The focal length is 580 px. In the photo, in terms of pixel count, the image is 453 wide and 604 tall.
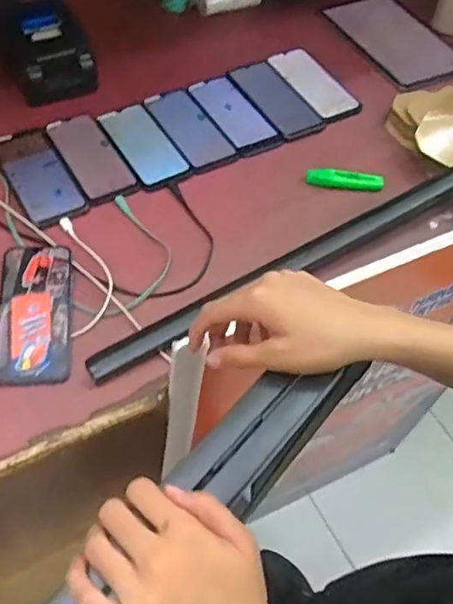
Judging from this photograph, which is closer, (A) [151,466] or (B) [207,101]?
(A) [151,466]

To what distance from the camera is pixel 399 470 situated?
140.4cm

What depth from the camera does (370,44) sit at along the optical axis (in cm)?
99.4

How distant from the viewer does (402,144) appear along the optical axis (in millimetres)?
875

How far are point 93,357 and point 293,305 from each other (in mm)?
287

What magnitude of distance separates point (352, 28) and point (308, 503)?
1.002 metres

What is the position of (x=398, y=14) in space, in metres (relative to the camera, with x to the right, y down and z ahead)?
(0.302, -0.509, 1.029)

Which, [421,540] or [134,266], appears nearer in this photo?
[134,266]

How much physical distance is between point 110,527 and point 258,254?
0.442m

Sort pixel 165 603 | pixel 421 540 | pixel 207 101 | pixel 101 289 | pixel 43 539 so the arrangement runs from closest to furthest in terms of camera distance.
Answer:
pixel 165 603 < pixel 101 289 < pixel 43 539 < pixel 207 101 < pixel 421 540

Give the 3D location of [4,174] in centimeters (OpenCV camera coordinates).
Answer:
(-29.4, -16.9, 73.4)

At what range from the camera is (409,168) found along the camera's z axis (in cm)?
85.5

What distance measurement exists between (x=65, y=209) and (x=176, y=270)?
169mm

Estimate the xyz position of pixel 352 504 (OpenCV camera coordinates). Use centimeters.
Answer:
(28.4, 46.1, 137.9)

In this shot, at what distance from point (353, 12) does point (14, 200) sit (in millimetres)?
694

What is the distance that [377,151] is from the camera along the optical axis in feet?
2.822

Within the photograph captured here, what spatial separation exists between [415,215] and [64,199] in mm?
444

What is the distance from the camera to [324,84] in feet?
3.066

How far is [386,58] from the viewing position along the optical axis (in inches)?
38.85

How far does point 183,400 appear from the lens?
587 mm

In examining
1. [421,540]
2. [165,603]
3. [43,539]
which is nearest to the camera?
[165,603]

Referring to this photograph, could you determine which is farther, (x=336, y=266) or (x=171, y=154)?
(x=171, y=154)

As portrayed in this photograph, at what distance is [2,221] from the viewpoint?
0.689 m
